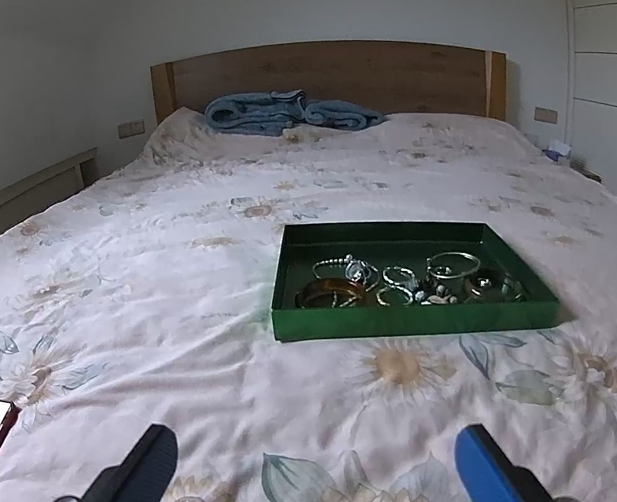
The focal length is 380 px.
**Depth reading at the spot at pixel (437, 348)?**
~13 inches

**Looking at this photo, would you say the spot at pixel (181, 199) is nearer to the camera than the spot at pixel (15, 312)? Yes or no?**
no

**Which is the far one, the spot at pixel (57, 271) or the spot at pixel (253, 432)?**
the spot at pixel (57, 271)

**From this vantage point, how far off is the spot at pixel (179, 105)?**
~73 inches

